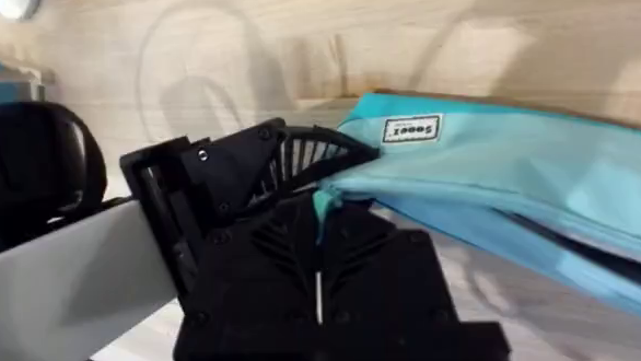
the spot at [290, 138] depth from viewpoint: 0.212 m
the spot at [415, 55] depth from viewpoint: 0.270 m
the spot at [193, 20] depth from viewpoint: 0.344 m
